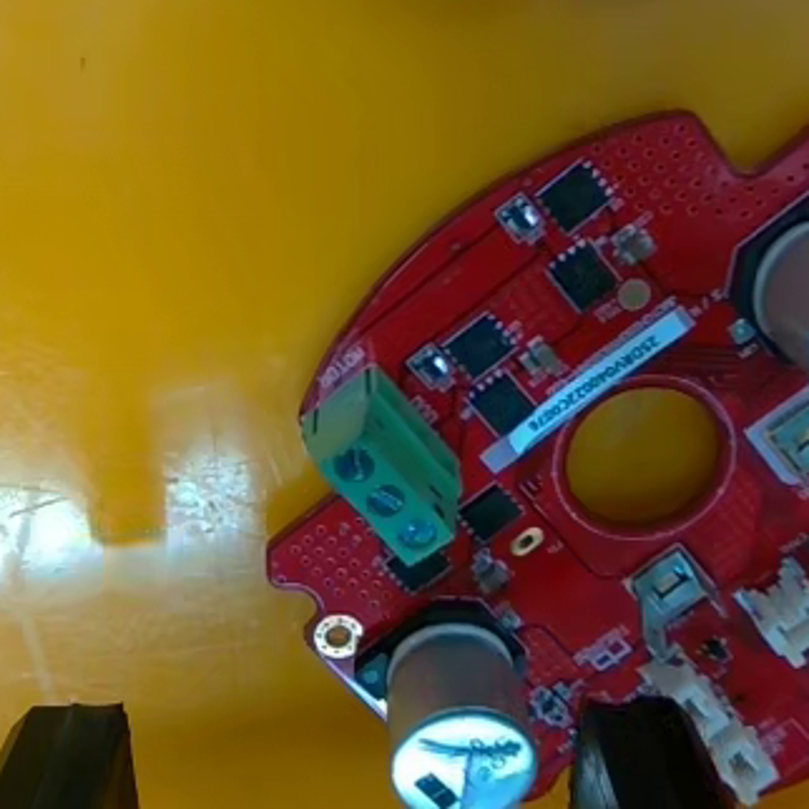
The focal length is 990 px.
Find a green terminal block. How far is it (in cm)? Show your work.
Pixel: (370, 445)
Endpoints: (329, 395), (451, 539)
Size in the image = sqrt((451 - 329)^2 + (539 - 395)^2) = 189 px
Physical size: about 2.0 cm
Distance = focal length * physical size / size in the image = 990 * 2.0 / 189 = 10.5 cm
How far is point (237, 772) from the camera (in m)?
0.136
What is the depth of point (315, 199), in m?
0.103
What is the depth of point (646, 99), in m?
0.103
